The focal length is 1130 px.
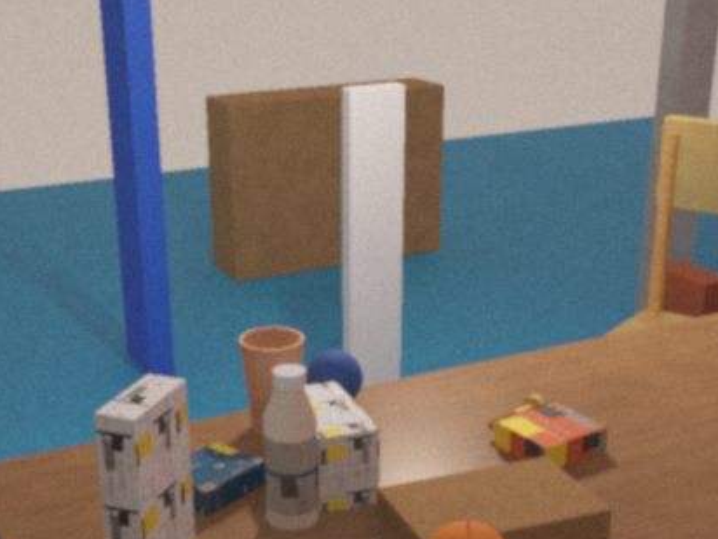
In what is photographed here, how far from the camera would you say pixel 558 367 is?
4.671 ft

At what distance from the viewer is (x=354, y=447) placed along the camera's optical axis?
3.484 ft

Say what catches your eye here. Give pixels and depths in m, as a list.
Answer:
- ball (335, 370): 1.272 m
- bottle (290, 452): 1.015 m
- box (223, 477): 1.081 m

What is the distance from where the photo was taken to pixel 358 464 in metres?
1.069

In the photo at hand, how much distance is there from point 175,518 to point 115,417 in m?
0.130

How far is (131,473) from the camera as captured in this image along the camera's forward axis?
2.924 ft

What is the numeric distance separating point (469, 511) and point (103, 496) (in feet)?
1.082

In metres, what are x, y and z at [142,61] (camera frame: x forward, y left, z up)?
(2.876, 0.550, 0.524)

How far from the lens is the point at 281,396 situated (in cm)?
101.1

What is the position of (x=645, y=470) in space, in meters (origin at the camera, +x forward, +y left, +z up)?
(1.160, -0.294, -0.206)

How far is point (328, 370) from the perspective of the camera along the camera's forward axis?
127.2 centimetres

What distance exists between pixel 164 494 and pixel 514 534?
1.015ft

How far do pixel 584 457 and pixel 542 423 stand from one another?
56mm

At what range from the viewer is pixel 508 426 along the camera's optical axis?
1192mm

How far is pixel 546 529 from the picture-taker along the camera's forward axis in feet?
3.277
